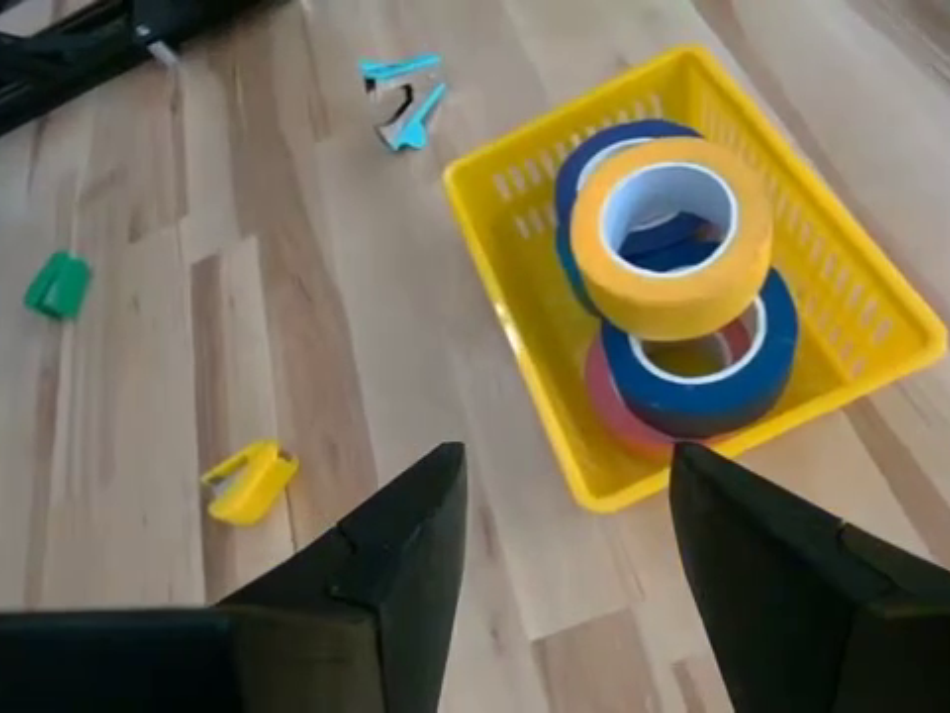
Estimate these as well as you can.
Question: Calculate the end-effector-frame translation, excluding approach, that aligns the gripper with the tape seen at <673, 175>.
Answer: right by 0.040 m / up by 0.038 m

Question: Determine the left-right offset of the yellow basket seen at <875, 335> from the fingertips.
Answer: right by 0.102 m

Question: How much farther forward along the tool axis is the tape seen at <673, 175> than the fingertips?
Answer: about 0.115 m

